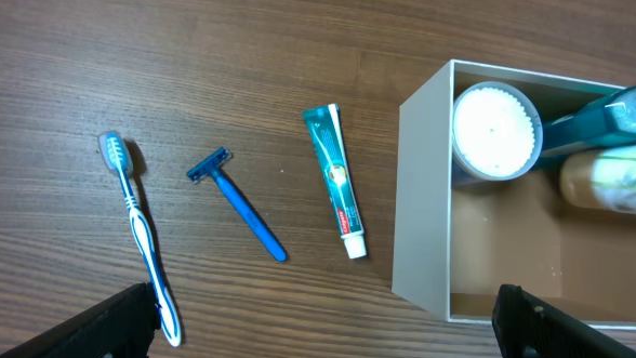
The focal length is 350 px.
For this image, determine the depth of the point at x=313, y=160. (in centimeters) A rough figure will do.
About 33cm
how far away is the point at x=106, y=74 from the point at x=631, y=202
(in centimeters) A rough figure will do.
About 45cm
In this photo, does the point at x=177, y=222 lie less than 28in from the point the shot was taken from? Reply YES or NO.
YES
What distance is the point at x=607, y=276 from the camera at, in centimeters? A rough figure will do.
About 31cm
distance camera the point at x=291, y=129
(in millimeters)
About 335mm
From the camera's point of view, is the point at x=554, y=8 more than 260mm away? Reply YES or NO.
YES
